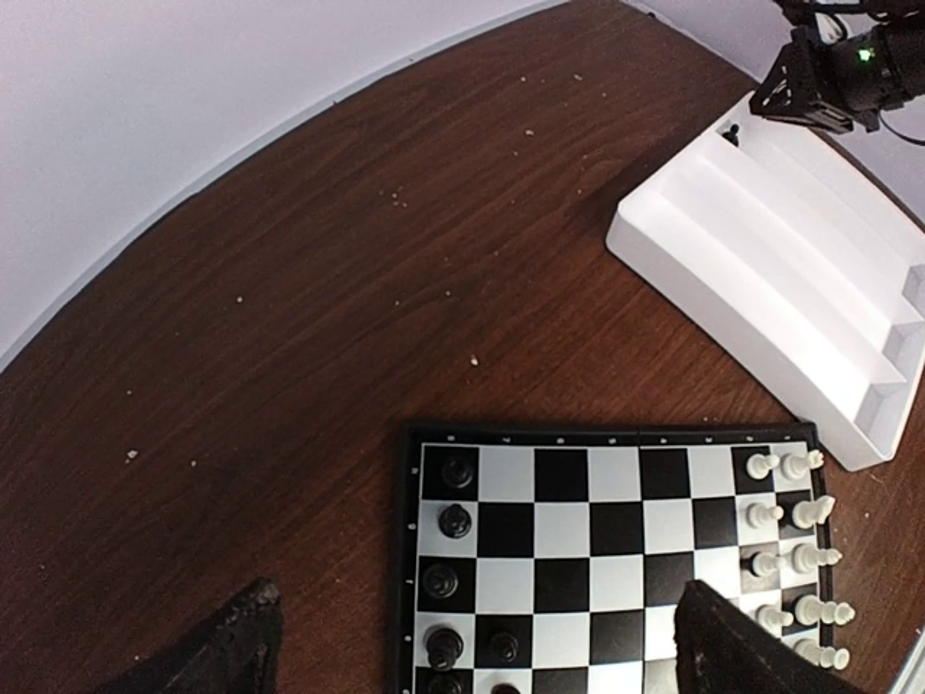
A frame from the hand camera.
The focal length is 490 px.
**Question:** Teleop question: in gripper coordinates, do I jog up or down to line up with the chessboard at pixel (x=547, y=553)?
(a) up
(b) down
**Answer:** (b) down

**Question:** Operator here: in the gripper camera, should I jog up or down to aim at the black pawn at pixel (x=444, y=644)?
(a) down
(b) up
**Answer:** (a) down

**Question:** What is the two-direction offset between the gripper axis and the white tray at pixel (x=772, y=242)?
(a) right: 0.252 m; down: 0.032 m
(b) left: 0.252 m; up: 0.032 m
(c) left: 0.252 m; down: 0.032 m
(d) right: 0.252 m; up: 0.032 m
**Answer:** (d) right: 0.252 m; up: 0.032 m

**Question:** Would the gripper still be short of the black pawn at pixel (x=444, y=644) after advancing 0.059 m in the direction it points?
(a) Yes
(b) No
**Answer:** (a) Yes

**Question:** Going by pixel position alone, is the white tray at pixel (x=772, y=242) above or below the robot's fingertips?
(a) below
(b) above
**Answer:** (b) above

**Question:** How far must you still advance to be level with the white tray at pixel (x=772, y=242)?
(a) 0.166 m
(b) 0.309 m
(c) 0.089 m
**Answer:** (b) 0.309 m

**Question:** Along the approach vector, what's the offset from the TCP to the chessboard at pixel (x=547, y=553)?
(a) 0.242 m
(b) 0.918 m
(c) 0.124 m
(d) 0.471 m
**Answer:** (c) 0.124 m

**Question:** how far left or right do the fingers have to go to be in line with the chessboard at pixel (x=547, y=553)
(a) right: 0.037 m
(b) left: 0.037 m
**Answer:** (a) right: 0.037 m

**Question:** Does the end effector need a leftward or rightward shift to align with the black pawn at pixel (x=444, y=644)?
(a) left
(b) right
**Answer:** (a) left

